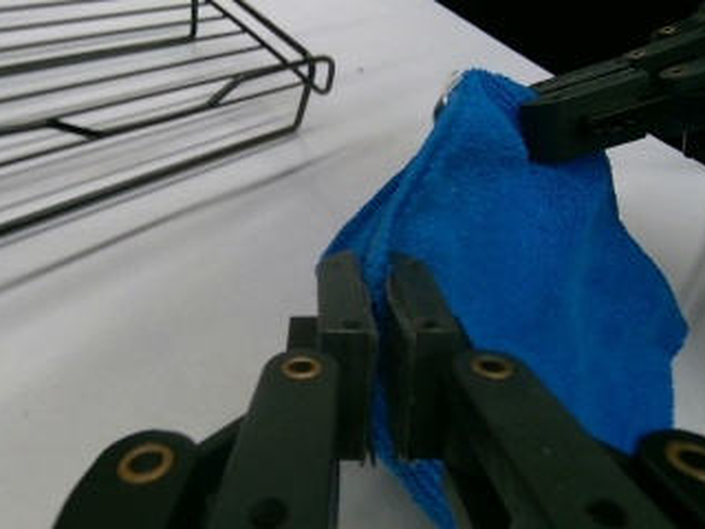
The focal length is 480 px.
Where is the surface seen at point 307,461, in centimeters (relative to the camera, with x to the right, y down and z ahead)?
(-0.5, 2.2, 5.3)

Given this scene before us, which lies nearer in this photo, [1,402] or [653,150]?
[1,402]

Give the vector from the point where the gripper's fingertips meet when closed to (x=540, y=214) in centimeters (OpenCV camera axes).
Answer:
(6.3, -2.5, 5.6)

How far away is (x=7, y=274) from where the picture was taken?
0.17 metres

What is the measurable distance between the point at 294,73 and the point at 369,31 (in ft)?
0.36

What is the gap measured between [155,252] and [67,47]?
0.532ft

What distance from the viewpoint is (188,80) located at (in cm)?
27.8

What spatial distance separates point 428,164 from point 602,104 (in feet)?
0.25

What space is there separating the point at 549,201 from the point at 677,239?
186 millimetres

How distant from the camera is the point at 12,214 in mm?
187

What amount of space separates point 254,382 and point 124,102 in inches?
6.83

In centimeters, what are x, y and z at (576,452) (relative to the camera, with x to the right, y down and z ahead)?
(2.5, 2.1, 5.5)

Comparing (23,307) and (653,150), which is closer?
(23,307)

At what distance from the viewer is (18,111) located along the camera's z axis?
0.734 feet

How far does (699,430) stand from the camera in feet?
0.71

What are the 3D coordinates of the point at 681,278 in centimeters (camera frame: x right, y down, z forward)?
(18.4, 0.8, 27.9)

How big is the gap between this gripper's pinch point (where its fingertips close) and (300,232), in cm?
11.7

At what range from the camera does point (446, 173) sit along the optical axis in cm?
14.7

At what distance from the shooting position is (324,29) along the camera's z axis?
0.37m

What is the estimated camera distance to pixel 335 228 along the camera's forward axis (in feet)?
0.77

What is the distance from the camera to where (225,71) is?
11.59 inches

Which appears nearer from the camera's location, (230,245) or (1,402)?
(1,402)

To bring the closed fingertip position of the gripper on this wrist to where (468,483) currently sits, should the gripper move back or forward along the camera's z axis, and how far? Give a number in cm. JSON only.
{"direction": "back", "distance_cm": 4.3}

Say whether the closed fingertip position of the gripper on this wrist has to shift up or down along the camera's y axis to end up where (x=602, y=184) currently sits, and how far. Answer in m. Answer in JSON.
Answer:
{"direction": "up", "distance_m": 0.037}

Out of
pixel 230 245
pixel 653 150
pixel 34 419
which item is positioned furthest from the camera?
pixel 653 150

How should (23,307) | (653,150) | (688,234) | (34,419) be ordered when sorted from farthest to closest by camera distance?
(653,150) → (688,234) → (23,307) → (34,419)

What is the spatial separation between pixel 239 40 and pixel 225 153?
0.413 ft
